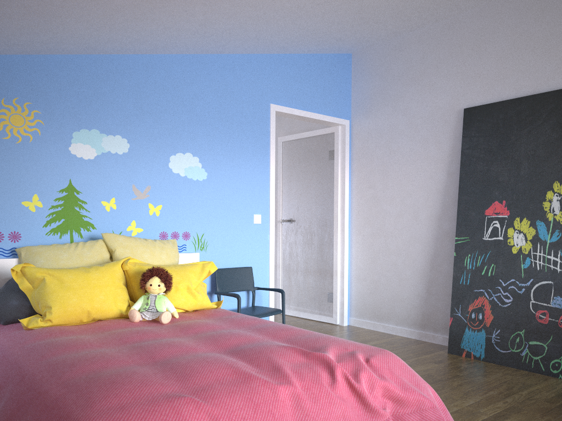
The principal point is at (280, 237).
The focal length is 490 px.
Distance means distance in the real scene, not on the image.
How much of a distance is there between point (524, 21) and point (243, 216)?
2668 mm

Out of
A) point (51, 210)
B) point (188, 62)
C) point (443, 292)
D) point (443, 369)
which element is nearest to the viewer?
point (51, 210)

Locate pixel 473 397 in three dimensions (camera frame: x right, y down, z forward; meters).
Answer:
(1.16, 0.96, 2.92)

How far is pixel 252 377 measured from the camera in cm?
183

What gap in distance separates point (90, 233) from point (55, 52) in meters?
1.22

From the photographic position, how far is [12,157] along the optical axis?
10.1 ft

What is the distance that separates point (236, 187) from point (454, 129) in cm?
192

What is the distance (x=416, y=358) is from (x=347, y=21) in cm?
265

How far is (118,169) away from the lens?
11.5ft

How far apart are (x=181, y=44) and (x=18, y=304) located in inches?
82.3

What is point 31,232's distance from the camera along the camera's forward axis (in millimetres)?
3157

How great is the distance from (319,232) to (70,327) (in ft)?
10.2

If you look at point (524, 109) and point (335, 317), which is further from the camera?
point (335, 317)

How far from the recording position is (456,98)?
162 inches

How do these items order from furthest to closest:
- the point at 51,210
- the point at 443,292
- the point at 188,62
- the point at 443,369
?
the point at 443,292
the point at 188,62
the point at 443,369
the point at 51,210

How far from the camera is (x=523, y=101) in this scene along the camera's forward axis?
3654 mm

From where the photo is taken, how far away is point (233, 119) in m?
4.13

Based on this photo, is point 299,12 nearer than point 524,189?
Yes

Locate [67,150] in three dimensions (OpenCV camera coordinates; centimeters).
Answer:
(-145, -59, 329)

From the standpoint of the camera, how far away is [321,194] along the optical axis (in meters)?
5.22

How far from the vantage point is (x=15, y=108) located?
10.1 feet

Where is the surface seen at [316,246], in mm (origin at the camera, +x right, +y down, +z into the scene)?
(390, 106, 5274)
